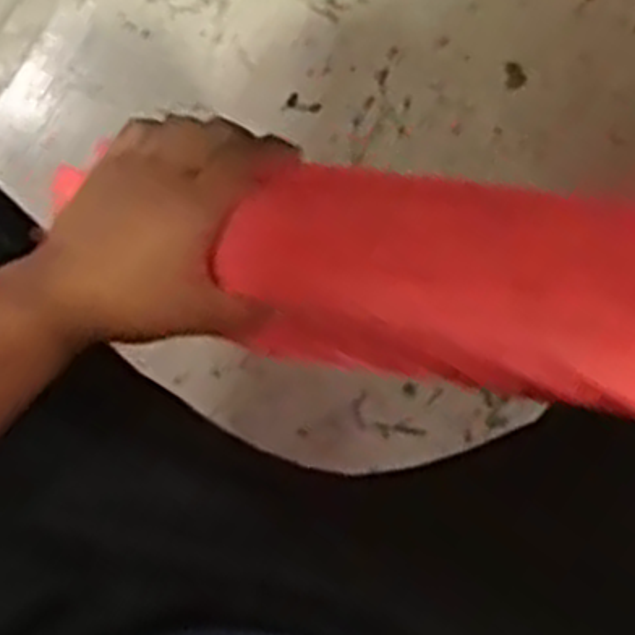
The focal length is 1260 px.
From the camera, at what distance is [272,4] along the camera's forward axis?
1332 millimetres

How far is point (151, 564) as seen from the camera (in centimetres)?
58.4

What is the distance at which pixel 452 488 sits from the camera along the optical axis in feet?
2.583

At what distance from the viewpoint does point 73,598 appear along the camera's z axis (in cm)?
57.4

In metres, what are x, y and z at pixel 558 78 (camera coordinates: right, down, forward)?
(0.249, -0.249, 1.314)

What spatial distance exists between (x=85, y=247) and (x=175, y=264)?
2.16 inches

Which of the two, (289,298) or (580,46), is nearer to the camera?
(289,298)

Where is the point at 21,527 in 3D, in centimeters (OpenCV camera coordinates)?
(-13.9, 9.8, 59.2)

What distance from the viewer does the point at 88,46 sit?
4.381 ft

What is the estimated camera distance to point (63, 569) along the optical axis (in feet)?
1.905

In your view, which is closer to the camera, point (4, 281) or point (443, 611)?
point (4, 281)

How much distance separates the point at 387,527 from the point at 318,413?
0.473 meters

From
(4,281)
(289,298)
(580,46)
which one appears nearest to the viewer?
(4,281)

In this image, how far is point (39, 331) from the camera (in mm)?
609

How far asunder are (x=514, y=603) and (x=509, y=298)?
0.210 metres

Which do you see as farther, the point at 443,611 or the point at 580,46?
the point at 580,46

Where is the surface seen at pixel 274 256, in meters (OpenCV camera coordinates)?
(-0.024, -0.033, 0.687)

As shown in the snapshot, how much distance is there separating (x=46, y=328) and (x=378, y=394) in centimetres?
66.2

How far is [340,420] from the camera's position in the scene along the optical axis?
4.068 ft

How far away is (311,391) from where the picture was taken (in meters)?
1.242

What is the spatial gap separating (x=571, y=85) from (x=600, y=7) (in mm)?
89

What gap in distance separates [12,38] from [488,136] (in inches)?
20.40

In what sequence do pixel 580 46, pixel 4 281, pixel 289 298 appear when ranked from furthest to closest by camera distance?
pixel 580 46, pixel 289 298, pixel 4 281
